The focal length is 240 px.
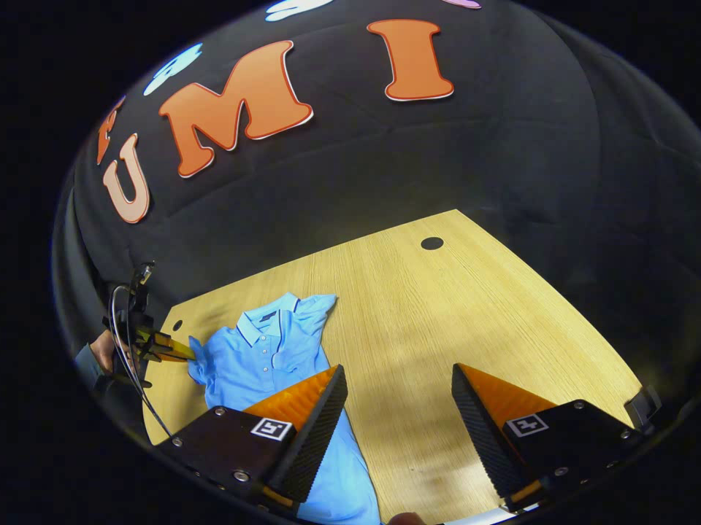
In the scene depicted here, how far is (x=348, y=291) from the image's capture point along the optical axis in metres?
0.463

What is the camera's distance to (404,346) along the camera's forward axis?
0.311 meters

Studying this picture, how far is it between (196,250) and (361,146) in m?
0.547

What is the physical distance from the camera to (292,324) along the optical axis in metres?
0.417

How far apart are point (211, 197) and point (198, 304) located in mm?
404

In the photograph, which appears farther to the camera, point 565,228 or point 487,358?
point 565,228

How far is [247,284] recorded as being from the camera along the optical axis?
0.639 metres

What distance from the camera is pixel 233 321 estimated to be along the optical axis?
51.4cm

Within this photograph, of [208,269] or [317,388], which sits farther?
[208,269]

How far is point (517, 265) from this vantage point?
1.163 feet

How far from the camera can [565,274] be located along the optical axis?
0.504m

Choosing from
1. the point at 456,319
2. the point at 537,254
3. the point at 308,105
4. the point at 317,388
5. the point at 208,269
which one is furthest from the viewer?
the point at 208,269

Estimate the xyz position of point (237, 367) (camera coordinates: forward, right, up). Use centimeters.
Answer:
(36.1, -22.0, -21.3)

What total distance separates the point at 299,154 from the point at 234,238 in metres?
0.306

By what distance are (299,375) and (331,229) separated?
407 mm

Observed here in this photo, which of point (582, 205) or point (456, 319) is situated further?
point (582, 205)

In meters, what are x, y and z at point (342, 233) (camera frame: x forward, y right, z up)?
(0.615, -0.021, 0.086)

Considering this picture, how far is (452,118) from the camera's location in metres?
0.385

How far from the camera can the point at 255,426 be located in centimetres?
6.5

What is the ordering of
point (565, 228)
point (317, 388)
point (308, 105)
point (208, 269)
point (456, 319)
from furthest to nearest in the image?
1. point (208, 269)
2. point (565, 228)
3. point (308, 105)
4. point (456, 319)
5. point (317, 388)

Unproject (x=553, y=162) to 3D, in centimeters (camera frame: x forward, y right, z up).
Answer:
(37.5, 49.6, 30.5)

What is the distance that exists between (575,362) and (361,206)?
1.823 feet

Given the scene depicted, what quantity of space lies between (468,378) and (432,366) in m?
0.187
